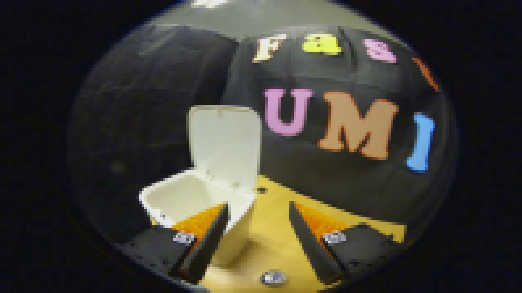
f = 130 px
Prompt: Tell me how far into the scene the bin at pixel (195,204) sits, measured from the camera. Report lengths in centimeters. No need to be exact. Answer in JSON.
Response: {"result_cm": 34}

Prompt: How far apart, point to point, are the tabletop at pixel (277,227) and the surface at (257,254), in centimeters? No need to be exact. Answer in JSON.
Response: {"result_cm": 17}

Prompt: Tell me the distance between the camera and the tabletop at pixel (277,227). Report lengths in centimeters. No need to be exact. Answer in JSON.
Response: {"result_cm": 47}

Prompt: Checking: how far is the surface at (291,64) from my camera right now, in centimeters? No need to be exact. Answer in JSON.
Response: {"result_cm": 63}

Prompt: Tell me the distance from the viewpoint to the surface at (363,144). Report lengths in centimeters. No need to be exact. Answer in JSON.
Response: {"result_cm": 48}

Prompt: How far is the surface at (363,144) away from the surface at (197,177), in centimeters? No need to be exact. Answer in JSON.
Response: {"result_cm": 68}

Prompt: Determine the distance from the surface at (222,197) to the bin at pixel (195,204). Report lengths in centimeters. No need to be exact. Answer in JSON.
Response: {"result_cm": 10}

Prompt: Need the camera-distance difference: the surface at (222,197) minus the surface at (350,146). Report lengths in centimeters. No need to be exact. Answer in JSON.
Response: {"result_cm": -21}

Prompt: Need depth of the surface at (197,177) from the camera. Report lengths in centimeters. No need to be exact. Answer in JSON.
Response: {"result_cm": 33}

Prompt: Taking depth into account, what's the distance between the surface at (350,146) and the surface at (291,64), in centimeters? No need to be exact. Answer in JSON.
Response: {"result_cm": 65}

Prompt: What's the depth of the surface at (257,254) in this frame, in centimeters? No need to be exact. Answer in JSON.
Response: {"result_cm": 33}

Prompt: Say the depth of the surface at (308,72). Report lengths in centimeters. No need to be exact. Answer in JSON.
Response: {"result_cm": 57}

